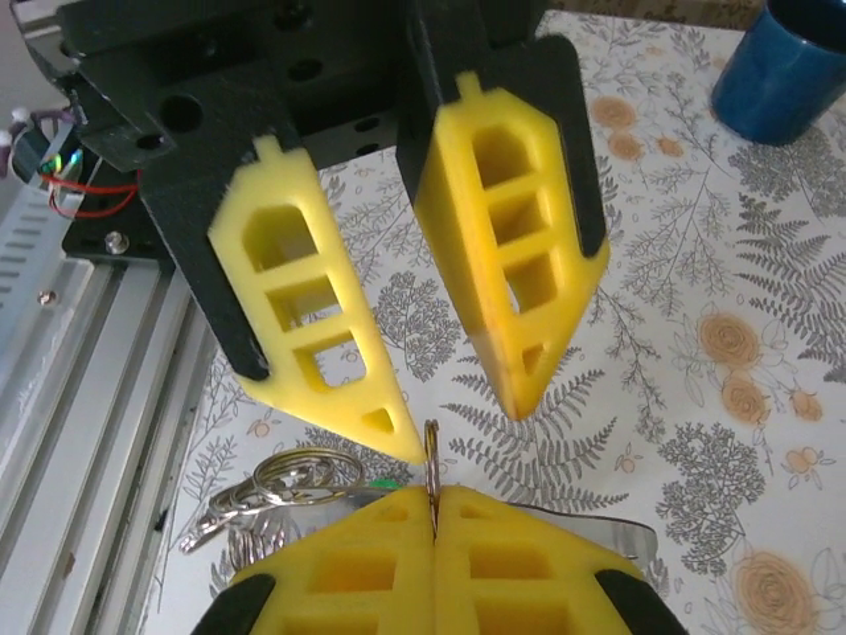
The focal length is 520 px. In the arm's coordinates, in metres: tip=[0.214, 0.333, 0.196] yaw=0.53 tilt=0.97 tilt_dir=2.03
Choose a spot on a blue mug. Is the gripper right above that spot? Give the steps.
Blue mug: at (783, 78)
Where the gripper would land: (392, 578)
Gap right in the image ≈ 0.279 m
Gap up in the image ≈ 0.324 m
Image right, in the arm's axes = (cos(yaw), sin(yaw)) = (cos(0.53), sin(0.53)) = (0.863, 0.506)
Image up, in the arm's axes = (-sin(yaw), cos(yaw)) = (-0.506, 0.863)
Move = gap right × image right + gap up × image up = 0.279 × (0.863, 0.506) + 0.324 × (-0.506, 0.863) = (0.077, 0.421) m
Goal = tip + move = (0.214, 0.333) + (0.077, 0.421) = (0.291, 0.754) m
Distance to move = √(0.077² + 0.421²) = 0.428 m
Lined up (within 0.02 m)? 0.428 ≥ 0.02, so no
